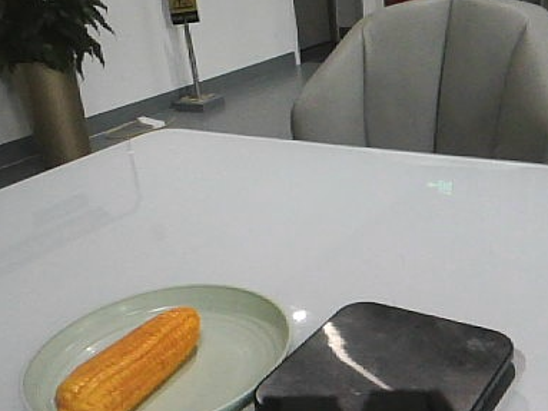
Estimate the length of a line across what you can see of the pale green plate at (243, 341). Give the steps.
Physical size ~ 19.0 cm
Edges: (28, 408), (288, 325)
Apparent size = sqrt((288 - 28)**2 + (408 - 325)**2) = 273 px
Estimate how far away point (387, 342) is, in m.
0.49
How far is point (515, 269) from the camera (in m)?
0.65
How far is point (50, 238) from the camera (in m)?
0.82
